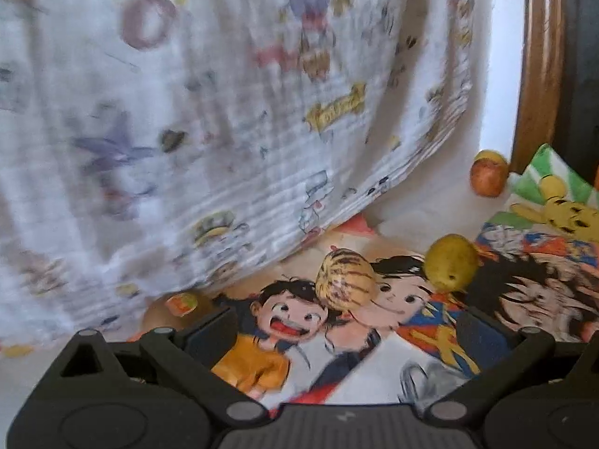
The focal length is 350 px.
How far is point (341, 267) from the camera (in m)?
0.284
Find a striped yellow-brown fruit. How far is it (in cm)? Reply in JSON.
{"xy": [346, 281], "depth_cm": 28.2}
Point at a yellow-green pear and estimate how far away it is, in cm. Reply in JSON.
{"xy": [452, 269], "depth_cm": 30.4}
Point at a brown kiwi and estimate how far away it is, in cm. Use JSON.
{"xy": [178, 308], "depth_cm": 22.2}
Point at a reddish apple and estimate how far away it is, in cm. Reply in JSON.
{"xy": [487, 179], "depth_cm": 52.2}
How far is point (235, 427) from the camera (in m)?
0.054
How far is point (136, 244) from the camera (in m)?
0.200
